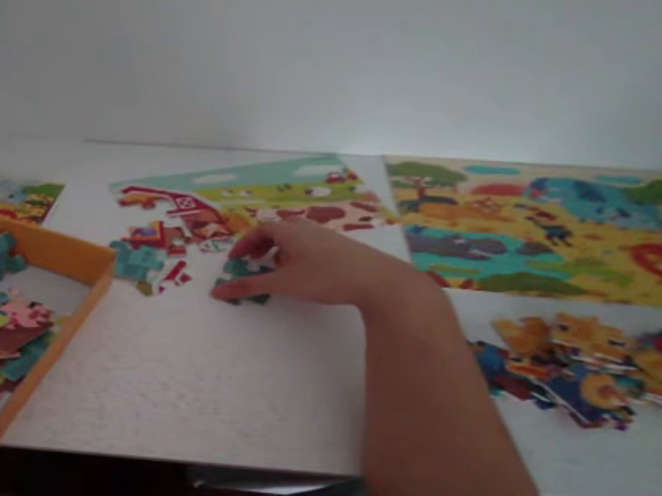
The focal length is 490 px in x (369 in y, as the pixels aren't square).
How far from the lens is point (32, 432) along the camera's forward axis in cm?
28.5

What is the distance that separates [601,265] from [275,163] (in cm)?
31.7

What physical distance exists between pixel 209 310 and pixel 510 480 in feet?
0.773

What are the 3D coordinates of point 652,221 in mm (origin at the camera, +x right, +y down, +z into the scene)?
(272, -19, 712)

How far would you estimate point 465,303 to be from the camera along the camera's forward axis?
0.545 meters

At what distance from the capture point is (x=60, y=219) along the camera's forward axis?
443mm

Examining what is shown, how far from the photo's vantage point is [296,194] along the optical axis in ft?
1.905

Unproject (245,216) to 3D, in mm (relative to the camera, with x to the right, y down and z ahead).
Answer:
(-74, -45, 528)

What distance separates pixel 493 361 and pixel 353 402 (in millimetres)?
130

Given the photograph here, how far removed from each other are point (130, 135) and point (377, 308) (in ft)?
1.112

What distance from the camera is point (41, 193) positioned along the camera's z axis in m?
0.457

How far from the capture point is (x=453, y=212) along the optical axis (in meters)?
0.637

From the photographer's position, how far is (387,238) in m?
0.569

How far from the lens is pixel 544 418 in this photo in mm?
479

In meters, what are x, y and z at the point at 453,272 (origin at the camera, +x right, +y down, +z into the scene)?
(0.099, 0.033, 0.570)

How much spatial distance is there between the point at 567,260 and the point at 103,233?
0.427m

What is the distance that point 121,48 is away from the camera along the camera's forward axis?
20.51 inches
